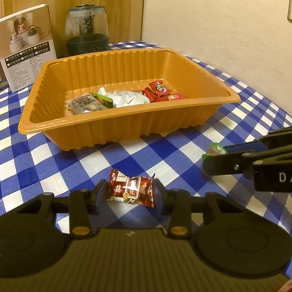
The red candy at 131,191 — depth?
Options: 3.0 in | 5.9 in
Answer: 5.9 in
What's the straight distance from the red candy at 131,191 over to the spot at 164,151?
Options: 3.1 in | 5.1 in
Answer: 3.1 in
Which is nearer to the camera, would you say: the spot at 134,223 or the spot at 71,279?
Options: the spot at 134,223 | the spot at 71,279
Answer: the spot at 71,279
